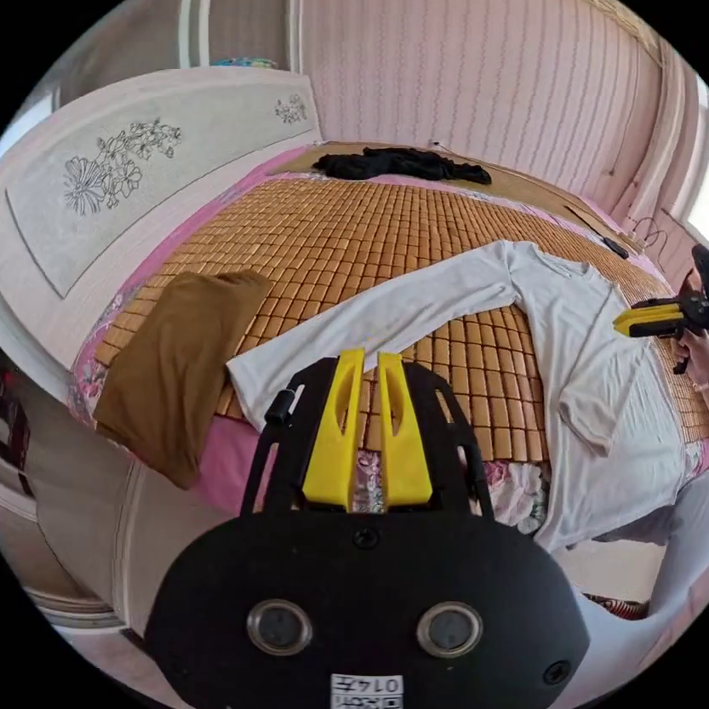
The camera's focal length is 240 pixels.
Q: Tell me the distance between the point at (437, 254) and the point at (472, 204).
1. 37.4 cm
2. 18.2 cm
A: 1.
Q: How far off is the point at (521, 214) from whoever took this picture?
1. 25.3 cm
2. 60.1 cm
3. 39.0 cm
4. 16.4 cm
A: 2.
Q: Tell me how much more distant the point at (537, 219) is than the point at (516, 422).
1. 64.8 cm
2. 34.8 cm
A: 2.
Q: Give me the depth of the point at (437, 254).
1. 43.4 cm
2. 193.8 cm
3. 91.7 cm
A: 1.
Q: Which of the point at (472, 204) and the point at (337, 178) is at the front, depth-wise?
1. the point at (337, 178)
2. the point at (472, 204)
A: 2.
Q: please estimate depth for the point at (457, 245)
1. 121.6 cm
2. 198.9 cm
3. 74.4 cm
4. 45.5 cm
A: 4.
